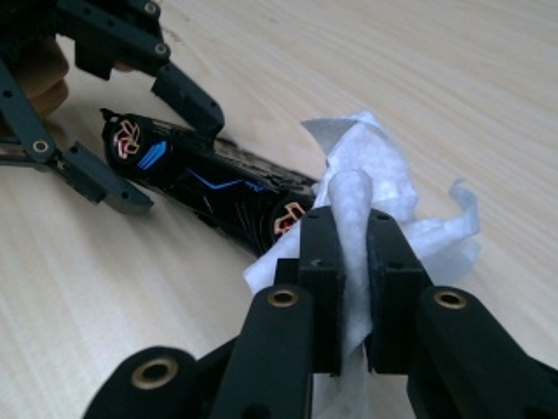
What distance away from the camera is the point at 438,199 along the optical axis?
200mm

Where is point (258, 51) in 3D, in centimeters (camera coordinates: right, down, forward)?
(-1.6, -12.8, 30.9)

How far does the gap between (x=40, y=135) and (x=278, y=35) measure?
0.223 meters

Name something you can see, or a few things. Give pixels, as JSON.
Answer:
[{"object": "white wipe", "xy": [374, 164]}]

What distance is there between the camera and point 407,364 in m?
0.075

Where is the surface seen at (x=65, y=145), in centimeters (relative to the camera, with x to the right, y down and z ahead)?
(-13.6, -4.1, 25.2)

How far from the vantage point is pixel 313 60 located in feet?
0.969

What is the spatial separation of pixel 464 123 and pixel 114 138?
0.205m

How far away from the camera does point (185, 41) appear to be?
0.328 m

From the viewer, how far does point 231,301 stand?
17.4 cm

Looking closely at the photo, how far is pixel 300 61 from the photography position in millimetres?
295

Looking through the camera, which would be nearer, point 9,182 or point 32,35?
point 32,35

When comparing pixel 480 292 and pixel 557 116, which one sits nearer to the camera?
pixel 480 292

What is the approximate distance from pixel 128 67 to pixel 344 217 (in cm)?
16.3

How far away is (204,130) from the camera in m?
0.207

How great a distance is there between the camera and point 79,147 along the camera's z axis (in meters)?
0.166

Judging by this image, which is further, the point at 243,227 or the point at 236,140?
the point at 236,140

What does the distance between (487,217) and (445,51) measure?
16.6 centimetres
